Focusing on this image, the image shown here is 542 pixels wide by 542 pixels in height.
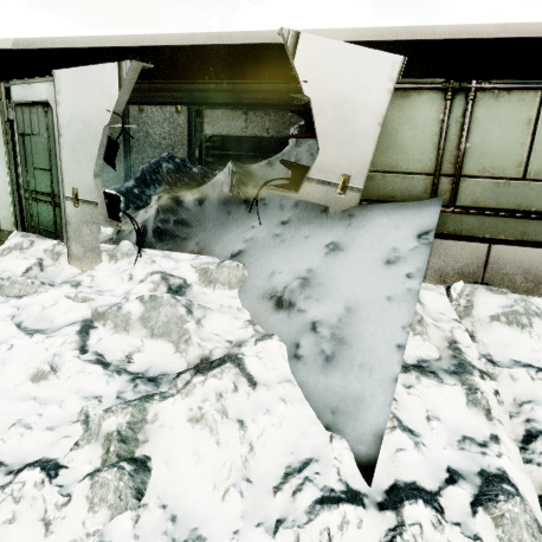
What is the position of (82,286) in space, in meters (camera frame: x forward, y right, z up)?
(4.59, -2.37, -0.19)

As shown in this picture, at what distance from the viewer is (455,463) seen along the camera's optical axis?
2762 mm

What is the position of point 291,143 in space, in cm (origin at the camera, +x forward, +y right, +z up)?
(654, 35, 226)

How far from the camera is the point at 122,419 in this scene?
8.92 feet

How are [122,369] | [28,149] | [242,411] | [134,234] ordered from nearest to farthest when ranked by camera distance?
[242,411]
[122,369]
[28,149]
[134,234]

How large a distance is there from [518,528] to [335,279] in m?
2.36

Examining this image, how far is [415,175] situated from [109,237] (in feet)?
18.2

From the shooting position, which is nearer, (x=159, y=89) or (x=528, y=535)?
(x=528, y=535)

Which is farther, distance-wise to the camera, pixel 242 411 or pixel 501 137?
pixel 501 137

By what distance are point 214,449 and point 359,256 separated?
2.54 meters

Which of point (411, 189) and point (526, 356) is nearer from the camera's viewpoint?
point (526, 356)

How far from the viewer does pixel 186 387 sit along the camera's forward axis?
3.09 m

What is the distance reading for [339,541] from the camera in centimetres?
224

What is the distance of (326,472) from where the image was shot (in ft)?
8.60

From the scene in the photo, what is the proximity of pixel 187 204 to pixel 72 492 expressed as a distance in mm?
5020

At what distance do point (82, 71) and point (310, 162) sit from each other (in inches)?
131

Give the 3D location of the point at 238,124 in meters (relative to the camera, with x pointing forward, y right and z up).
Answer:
(8.63, -0.78, 3.46)

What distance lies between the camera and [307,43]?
4.20 m

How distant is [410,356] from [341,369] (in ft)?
3.12

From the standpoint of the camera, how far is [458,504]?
97.1 inches

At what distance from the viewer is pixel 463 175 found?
15.3 ft

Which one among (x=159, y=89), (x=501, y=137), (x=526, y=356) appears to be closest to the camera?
(x=526, y=356)

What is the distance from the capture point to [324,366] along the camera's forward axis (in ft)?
11.1
